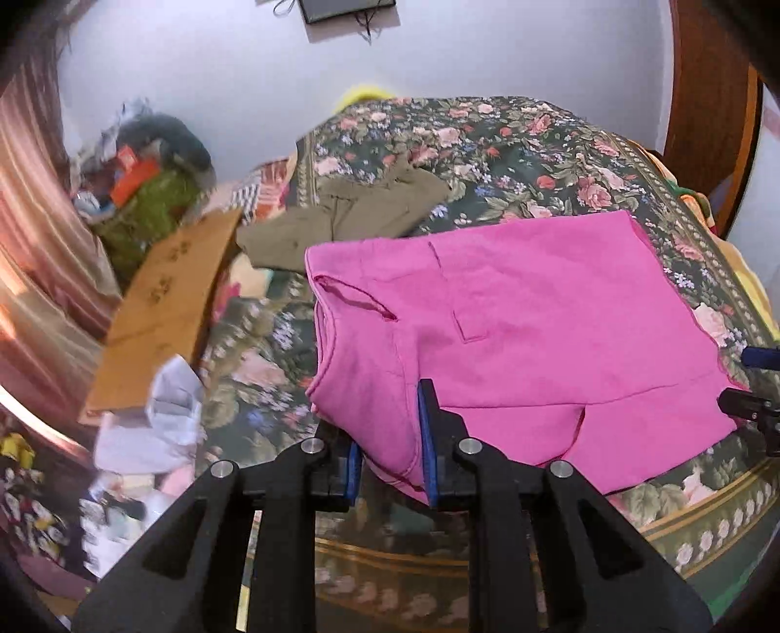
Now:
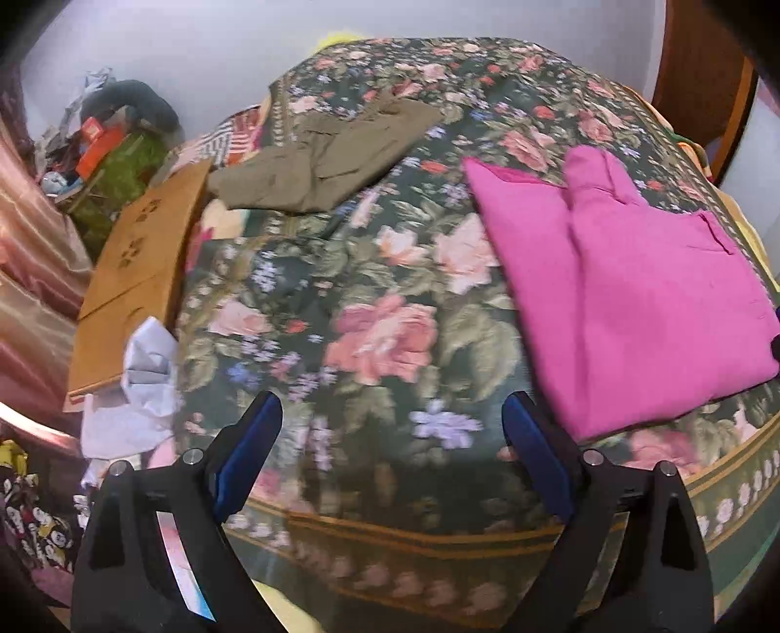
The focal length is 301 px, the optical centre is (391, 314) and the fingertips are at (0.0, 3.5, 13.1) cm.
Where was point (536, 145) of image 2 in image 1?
[533, 221]
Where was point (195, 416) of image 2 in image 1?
[215, 448]
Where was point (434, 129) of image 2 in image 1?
[438, 207]
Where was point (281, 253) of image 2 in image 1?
[299, 316]
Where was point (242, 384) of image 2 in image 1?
[258, 428]
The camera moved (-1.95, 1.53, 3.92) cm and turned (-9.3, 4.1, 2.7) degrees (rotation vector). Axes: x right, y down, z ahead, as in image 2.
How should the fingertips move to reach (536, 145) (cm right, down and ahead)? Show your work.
In image 1: (533, 221)
Lens distortion: too large to triangulate
Depth by eye ~ 23.6 cm
Right of the camera ~ 14.4 cm
Down from the camera ~ -16.7 cm
Offset = (right, down, depth) - fingertips = (14.4, -16.7, 23.6) - (0.0, 3.5, 13.1) = (14.4, -20.2, 10.5) cm
Between the fingers? no
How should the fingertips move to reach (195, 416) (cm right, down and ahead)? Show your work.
In image 1: (215, 448)
Lens distortion: too large to triangulate
Depth by eye ~ 18.3 cm
Right of the camera ~ -14.9 cm
Down from the camera ~ 7.8 cm
Offset = (right, down, depth) - fingertips = (-14.9, 7.8, 18.3) - (0.0, 3.5, 13.1) = (-14.9, 4.3, 5.2) cm
Between the fingers? no
